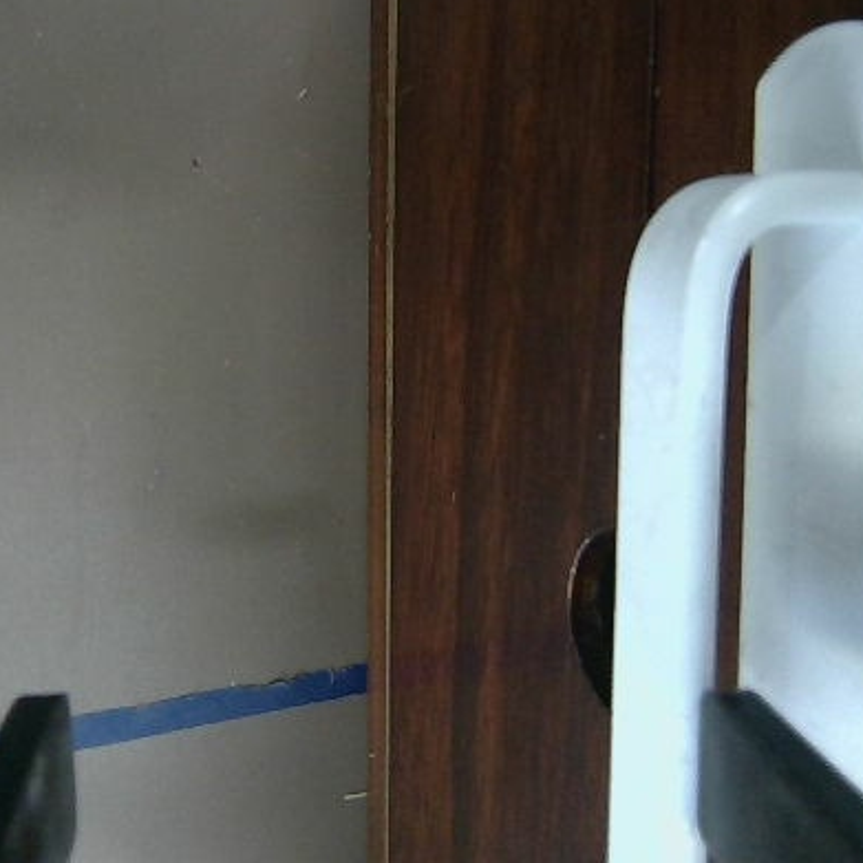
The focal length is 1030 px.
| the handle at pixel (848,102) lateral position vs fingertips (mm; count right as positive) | +65 |
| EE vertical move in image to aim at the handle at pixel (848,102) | up |
